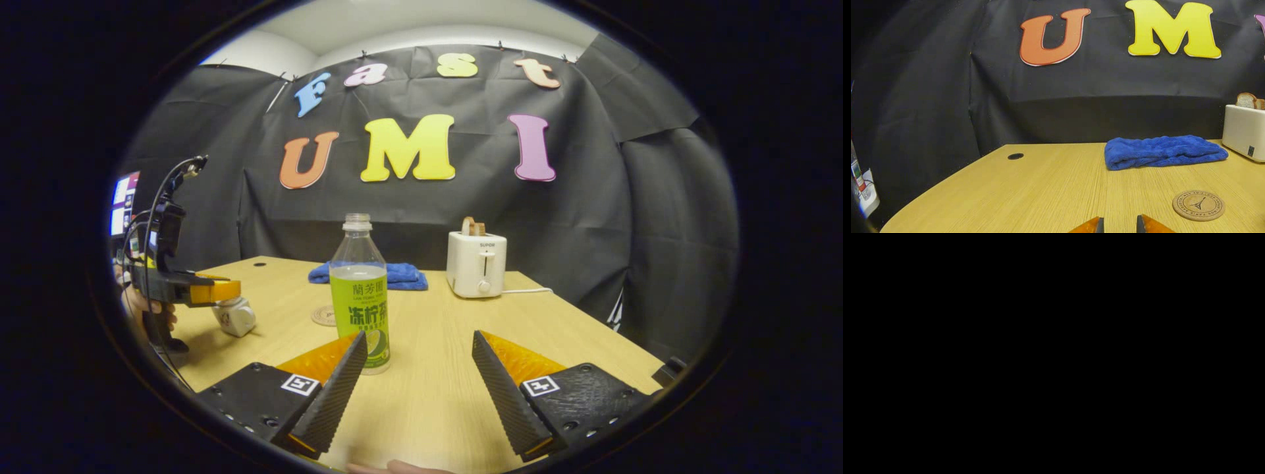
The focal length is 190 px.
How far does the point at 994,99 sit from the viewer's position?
2.471 ft

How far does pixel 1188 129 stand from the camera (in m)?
0.48

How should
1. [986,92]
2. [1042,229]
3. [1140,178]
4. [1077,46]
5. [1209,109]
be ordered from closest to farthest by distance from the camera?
[1042,229], [1140,178], [1209,109], [1077,46], [986,92]

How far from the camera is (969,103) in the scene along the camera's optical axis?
0.77 metres

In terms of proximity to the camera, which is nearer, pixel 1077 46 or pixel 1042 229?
pixel 1042 229

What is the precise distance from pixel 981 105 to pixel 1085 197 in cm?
66.6

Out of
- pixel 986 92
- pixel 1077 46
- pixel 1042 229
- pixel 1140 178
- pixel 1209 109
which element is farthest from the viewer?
pixel 986 92

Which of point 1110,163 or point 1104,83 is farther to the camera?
point 1104,83

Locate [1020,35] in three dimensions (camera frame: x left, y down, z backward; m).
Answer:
(0.194, -0.401, -0.718)

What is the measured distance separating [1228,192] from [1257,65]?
1.893ft

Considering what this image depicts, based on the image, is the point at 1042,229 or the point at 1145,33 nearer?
the point at 1042,229

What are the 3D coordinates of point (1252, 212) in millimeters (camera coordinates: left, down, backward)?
(-267, 151, -108)

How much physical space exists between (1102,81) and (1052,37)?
11.77 inches

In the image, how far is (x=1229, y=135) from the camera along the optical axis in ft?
1.16

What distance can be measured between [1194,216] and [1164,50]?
56.2 centimetres

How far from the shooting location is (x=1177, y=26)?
1.533 feet

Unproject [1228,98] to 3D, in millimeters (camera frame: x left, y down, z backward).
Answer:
(-539, -98, -403)

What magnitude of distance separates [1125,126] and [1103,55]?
0.29 m

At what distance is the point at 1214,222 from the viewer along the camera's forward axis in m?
0.13

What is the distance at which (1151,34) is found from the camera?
0.51 m

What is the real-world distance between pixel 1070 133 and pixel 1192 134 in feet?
1.40

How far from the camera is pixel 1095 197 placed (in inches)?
10.89

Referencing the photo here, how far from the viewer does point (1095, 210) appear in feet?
0.78
